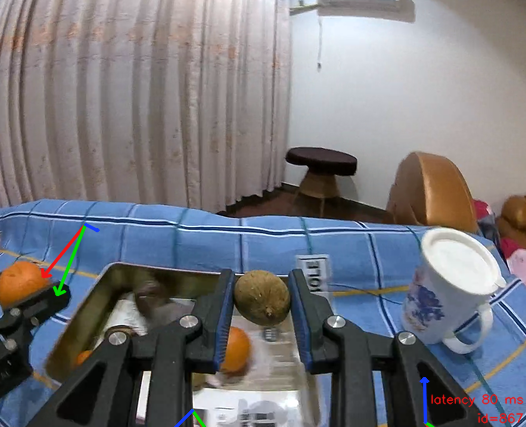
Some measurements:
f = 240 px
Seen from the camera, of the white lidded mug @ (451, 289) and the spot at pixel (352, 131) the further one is the spot at pixel (352, 131).
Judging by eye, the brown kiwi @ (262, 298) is 10 cm from the camera.
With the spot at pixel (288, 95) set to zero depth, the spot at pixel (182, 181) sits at -82 cm.
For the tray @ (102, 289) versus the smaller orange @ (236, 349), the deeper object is the tray.
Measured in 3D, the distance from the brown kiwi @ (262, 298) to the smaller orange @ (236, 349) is 9 cm.
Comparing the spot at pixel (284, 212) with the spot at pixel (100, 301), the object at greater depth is the spot at pixel (284, 212).
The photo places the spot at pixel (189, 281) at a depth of 22 cm.
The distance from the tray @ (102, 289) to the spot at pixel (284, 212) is 192 cm.
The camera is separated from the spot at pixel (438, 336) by 17 cm.
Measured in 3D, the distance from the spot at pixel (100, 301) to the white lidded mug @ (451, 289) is 32 cm.
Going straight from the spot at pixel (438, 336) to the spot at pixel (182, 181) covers 138 cm.
